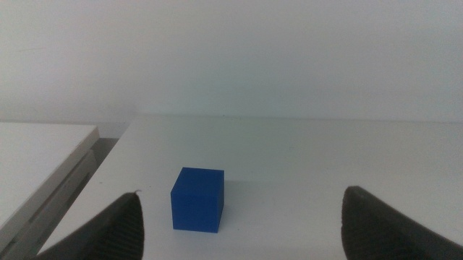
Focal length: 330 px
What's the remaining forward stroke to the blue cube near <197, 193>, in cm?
19.3 centimetres.
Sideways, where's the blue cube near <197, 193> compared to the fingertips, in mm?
40 millimetres left.
